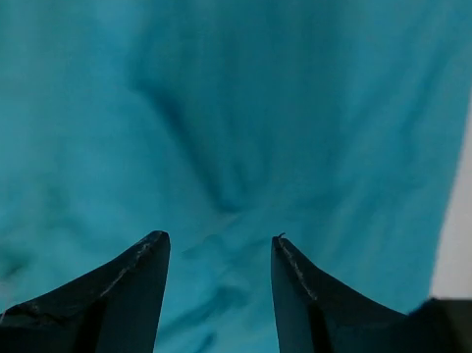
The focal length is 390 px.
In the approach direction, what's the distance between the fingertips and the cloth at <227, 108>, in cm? 9.5 centimetres.
